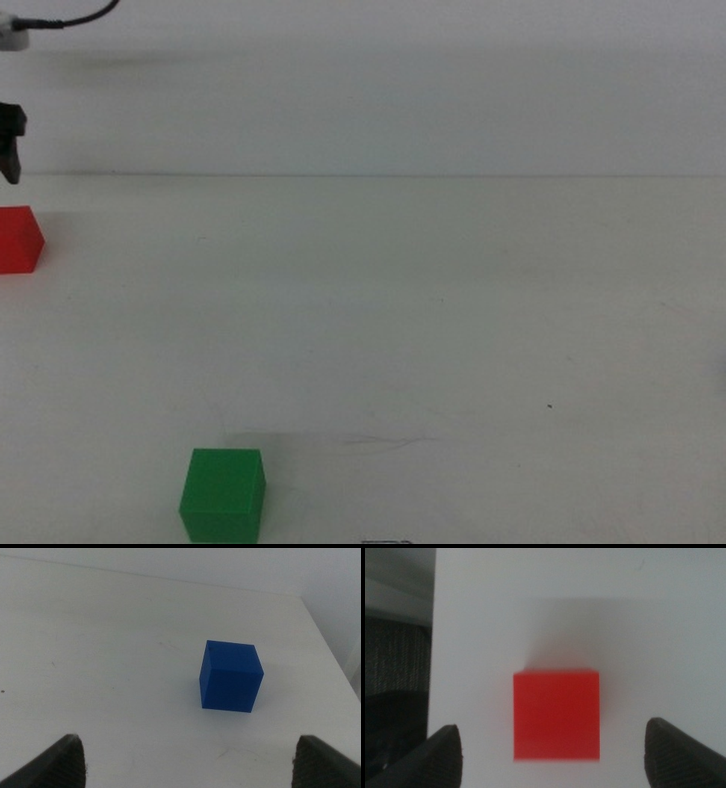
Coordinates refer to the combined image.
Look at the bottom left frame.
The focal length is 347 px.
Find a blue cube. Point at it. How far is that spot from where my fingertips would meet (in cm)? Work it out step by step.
Where the fingertips would meet: pixel (192, 756), depth ≈ 11.9 cm
Blue cube: pixel (231, 675), depth ≈ 33.0 cm
Ahead = object depth - fingertip depth = 33.0 - 11.9 = 21.1 cm
Right of the fingertips ≈ 4.9 cm
Down from the fingertips ≈ -2.1 cm
Distance = √(ahead² + right² + down²) = √(21.1² + 4.9² + (-2.1)²) = 21.8 cm
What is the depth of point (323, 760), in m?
0.10
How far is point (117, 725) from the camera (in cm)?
32.5
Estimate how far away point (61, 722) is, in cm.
31.9
